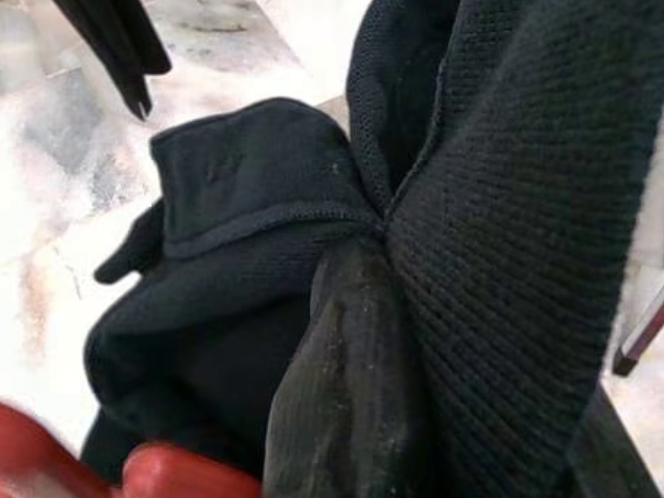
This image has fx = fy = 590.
Tell me the distance between the camera and the point at (166, 172). Measure in mm. Roughly is fine.
That's 138 millimeters.
Tell me how far it is between the point at (450, 248) and the point at (217, 150). Measure in mm. Roughly is fine.
78 millimeters
Say which is nearer to the lens: the point at (61, 376) or the point at (393, 273).
The point at (393, 273).
